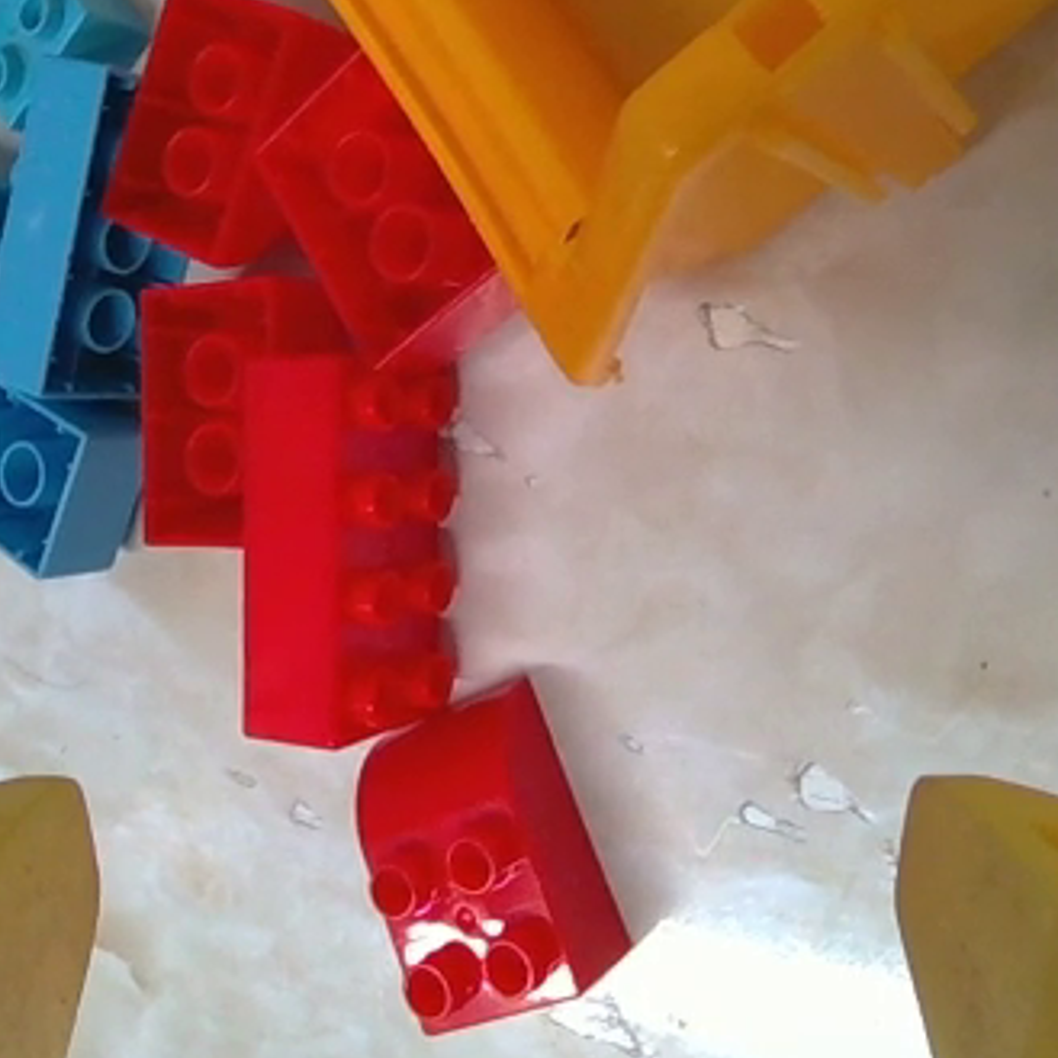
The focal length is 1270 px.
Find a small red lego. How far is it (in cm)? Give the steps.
Pixel: (348, 467)
Opposite edges: (350, 358), (350, 744)
Apparent span = 744 − 358 = 386 px
True span ≈ 6.3 cm
Distance = focal length × true span ÷ apparent span = 1270 × 6.3 ÷ 386 = 20.7 cm
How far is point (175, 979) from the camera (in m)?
0.256
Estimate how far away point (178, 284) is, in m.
0.231
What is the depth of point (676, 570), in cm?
20.6
